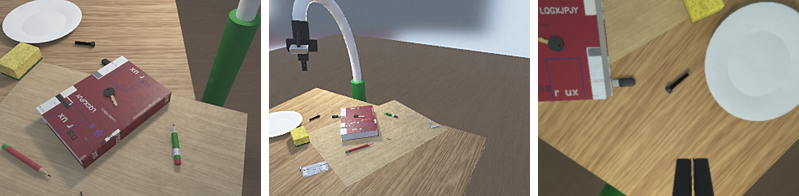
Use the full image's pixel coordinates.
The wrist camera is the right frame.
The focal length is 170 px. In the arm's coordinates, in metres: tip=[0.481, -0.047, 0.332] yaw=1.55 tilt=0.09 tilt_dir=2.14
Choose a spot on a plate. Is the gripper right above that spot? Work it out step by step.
Plate: at (761, 61)
Where the gripper would land: (681, 95)
Gap right in the picture ≈ 0.163 m
Gap up in the picture ≈ 0.063 m
Picture right, in the arm's axes = (cos(yaw), sin(yaw)) = (cos(1.55), sin(1.55)) = (0.021, 1.000)
Picture up, in the arm's axes = (-sin(yaw), cos(yaw)) = (-1.000, 0.021)
Move = gap right · picture right + gap up · picture up = 0.163 · (0.021, 1.000) + 0.063 · (-1.000, 0.021) = (-0.060, 0.164) m
New position = tip + move = (0.481, -0.047) + (-0.060, 0.164) = (0.421, 0.117) m
Length of the move = √((-0.060)² + 0.164²) = 0.175 m
Lined up (within 0.02 m)? 0.175 ≥ 0.02, so no
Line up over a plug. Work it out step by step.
Plug: at (624, 81)
Where the gripper would land: (681, 95)
Gap right in the picture ≈ -0.110 m
Gap up in the picture ≈ 0.032 m
Picture right, in the arm's axes = (cos(yaw), sin(yaw)) = (cos(1.55), sin(1.55)) = (0.021, 1.000)
Picture up, in the arm's axes = (-sin(yaw), cos(yaw)) = (-1.000, 0.021)
Move = gap right · picture right + gap up · picture up = -0.110 · (0.021, 1.000) + 0.032 · (-1.000, 0.021) = (-0.034, -0.109) m
New position = tip + move = (0.481, -0.047) + (-0.034, -0.109) = (0.447, -0.156) m
Length of the move = √((-0.034)² + (-0.109)²) = 0.114 m
Lined up before moving (within 0.02 m)? 0.114 ≥ 0.02, so no
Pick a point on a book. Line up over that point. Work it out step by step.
Book: at (548, 12)
Where the gripper would land: (681, 95)
Gap right in the picture ≈ -0.211 m
Gap up in the picture ≈ 0.152 m
Picture right, in the arm's axes = (cos(yaw), sin(yaw)) = (cos(1.55), sin(1.55)) = (0.021, 1.000)
Picture up, in the arm's axes = (-sin(yaw), cos(yaw)) = (-1.000, 0.021)
Move = gap right · picture right + gap up · picture up = -0.211 · (0.021, 1.000) + 0.152 · (-1.000, 0.021) = (-0.156, -0.208) m
New position = tip + move = (0.481, -0.047) + (-0.156, -0.208) = (0.325, -0.255) m
Length of the move = √((-0.156)² + (-0.208)²) = 0.260 m
Lined up before moving (within 0.02 m)? 0.260 ≥ 0.02, so no
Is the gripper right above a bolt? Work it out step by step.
Bolt: at (676, 83)
Where the gripper would land: (681, 95)
Gap right in the picture ≈ -0.010 m
Gap up in the picture ≈ 0.026 m
Picture right, in the arm's axes = (cos(yaw), sin(yaw)) = (cos(1.55), sin(1.55)) = (0.021, 1.000)
Picture up, in the arm's axes = (-sin(yaw), cos(yaw)) = (-1.000, 0.021)
Move = gap right · picture right + gap up · picture up = -0.010 · (0.021, 1.000) + 0.026 · (-1.000, 0.021) = (-0.026, -0.009) m
New position = tip + move = (0.481, -0.047) + (-0.026, -0.009) = (0.455, -0.056) m
Length of the move = √((-0.026)² + (-0.009)²) = 0.028 m
Lined up (within 0.02 m)? 0.028 ≥ 0.02, so no
